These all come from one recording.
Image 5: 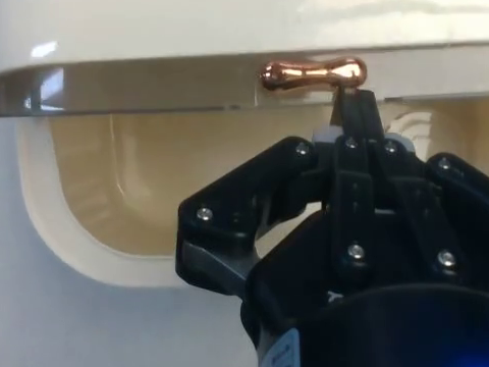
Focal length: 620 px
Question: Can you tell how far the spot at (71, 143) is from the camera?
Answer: 431 millimetres or so.

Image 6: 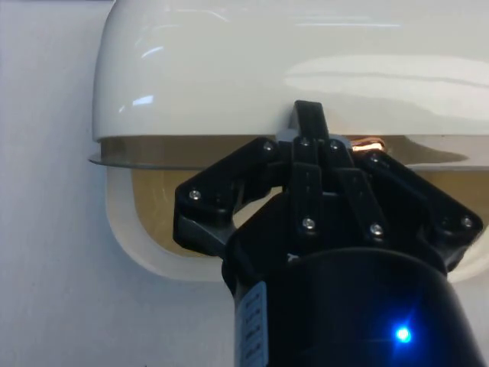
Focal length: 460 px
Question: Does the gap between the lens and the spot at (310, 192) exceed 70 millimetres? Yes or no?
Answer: Yes

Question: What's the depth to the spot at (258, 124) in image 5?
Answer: Somewhere near 512 millimetres.

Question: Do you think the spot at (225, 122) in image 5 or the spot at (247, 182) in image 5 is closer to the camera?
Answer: The spot at (247, 182) in image 5, I think.

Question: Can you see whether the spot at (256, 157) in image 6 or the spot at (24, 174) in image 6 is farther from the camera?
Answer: The spot at (24, 174) in image 6 lies farther out.

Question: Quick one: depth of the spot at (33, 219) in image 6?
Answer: Roughly 528 millimetres from the viewpoint.

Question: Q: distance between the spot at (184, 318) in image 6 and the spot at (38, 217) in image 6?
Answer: About 200 millimetres apart.

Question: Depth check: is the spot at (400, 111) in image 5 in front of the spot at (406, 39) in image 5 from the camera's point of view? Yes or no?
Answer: No

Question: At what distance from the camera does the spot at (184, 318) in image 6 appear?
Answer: 532 millimetres, roughly.

